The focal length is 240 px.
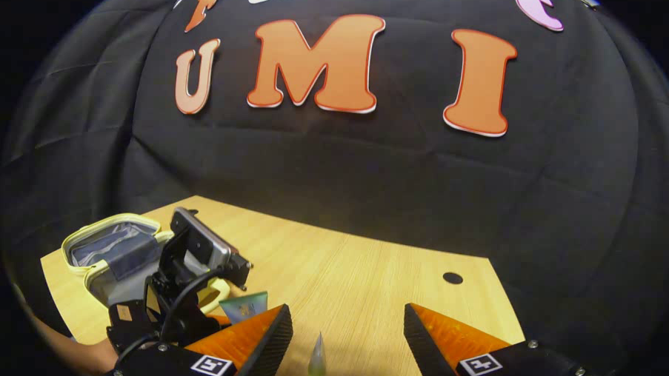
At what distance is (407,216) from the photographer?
2.000 feet

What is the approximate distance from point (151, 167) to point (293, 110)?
35.35 inches

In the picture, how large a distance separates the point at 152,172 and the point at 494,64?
4.642 feet

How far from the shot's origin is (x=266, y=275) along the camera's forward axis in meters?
0.468

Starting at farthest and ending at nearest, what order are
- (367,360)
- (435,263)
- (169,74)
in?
(169,74) → (435,263) → (367,360)

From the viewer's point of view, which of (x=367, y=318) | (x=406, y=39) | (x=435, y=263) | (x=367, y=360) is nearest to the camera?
(x=367, y=360)

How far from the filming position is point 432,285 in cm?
45.5

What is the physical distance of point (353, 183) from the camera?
63.1cm

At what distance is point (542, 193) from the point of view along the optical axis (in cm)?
44.2

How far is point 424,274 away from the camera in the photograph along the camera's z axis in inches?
19.53

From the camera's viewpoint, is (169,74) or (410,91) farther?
(169,74)

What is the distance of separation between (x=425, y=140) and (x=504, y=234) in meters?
0.347

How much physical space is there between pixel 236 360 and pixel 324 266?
0.468 metres

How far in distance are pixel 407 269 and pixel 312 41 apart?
68.8 centimetres

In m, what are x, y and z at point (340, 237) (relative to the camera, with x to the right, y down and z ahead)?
(0.017, 0.156, 0.664)

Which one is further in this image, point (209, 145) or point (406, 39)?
point (209, 145)

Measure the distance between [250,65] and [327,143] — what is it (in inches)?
14.55

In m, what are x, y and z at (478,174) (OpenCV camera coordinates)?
(0.333, -0.047, 0.501)

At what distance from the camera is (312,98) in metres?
0.586

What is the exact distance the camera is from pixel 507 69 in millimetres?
384

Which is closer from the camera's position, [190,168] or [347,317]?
[347,317]

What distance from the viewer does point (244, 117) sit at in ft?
2.237

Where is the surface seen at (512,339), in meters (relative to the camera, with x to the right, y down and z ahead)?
(0.328, 0.297, 0.267)
